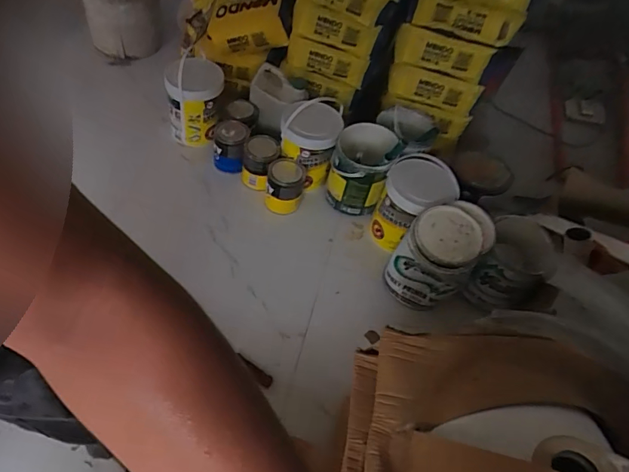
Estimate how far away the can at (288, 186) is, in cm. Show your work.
Edge pixels: (285, 158), (285, 214)
True span ≈ 16.3 cm
Span in the image = 214 - 158 = 56 px
Focal length ≈ 450 px
Distance = focal length * true span / span in the image = 450 * 16.3 / 56 = 131.0 cm
